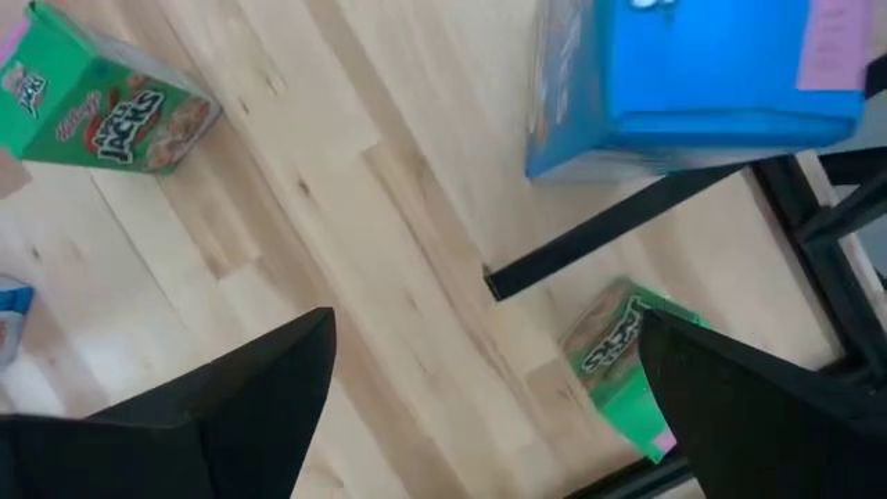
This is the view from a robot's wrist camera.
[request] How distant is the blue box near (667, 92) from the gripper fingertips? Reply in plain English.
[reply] The distance separating the blue box near (667, 92) from the fingertips is 0.063 m.
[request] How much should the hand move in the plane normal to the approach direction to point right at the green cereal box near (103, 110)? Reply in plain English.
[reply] The in-plane displacement from the gripper axis to the green cereal box near (103, 110) amounts to 0.210 m left and 0.043 m up.
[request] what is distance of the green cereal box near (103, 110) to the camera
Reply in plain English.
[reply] The estimated depth of the green cereal box near (103, 110) from the camera is 0.255 m.
